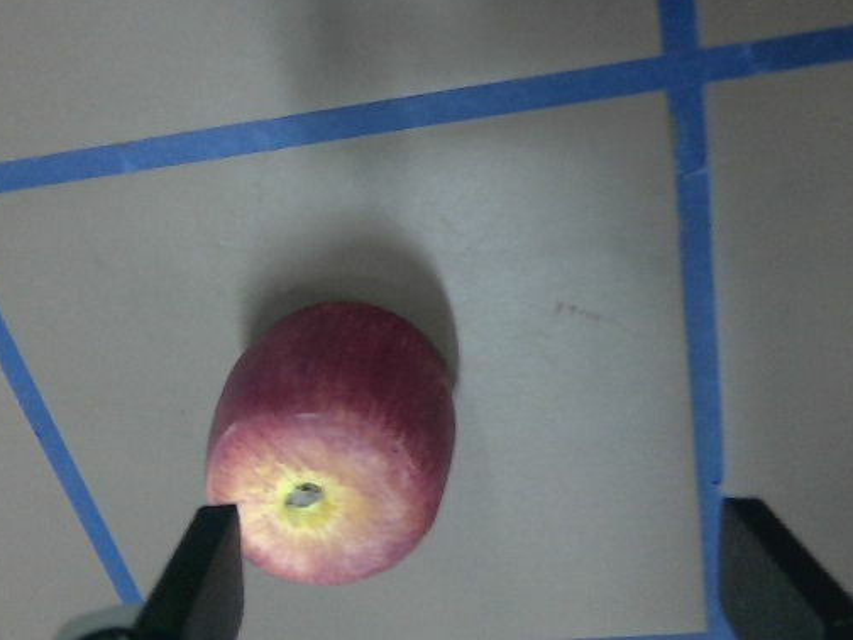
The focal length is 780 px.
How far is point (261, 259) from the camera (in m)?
0.247
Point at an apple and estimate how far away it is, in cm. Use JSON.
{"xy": [334, 446], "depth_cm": 20.7}
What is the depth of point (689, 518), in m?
0.280
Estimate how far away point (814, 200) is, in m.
0.225
